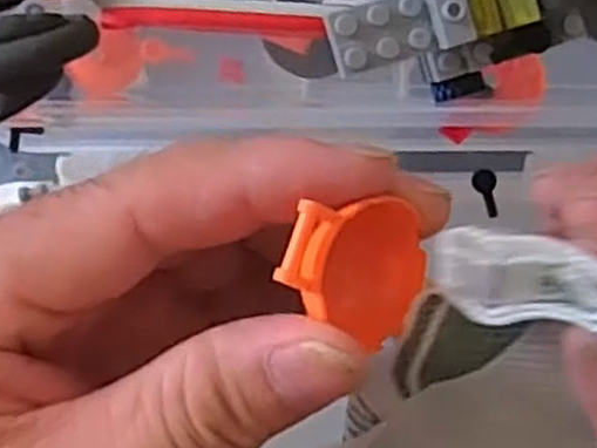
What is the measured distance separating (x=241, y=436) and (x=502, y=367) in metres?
0.055

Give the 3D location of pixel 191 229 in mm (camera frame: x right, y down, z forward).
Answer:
(-20, 1, 176)

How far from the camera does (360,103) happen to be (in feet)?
0.904

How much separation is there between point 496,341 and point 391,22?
7.7 centimetres

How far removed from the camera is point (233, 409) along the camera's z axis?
0.178m

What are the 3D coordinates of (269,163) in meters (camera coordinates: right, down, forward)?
(-0.005, -0.012, 0.175)

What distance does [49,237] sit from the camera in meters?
0.178

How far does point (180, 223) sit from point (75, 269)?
2.2 centimetres

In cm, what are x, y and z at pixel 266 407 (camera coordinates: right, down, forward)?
(-0.6, 3.4, 17.7)

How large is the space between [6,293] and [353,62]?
0.293 feet

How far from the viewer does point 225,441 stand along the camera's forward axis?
7.04 inches

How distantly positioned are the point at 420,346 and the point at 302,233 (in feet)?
0.131

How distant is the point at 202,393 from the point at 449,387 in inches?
2.13

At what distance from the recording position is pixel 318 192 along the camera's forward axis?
175 millimetres

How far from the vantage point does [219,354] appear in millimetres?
178

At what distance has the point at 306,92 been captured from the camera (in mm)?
277

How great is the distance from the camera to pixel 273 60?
0.274m

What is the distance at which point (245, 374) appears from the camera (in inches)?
6.92
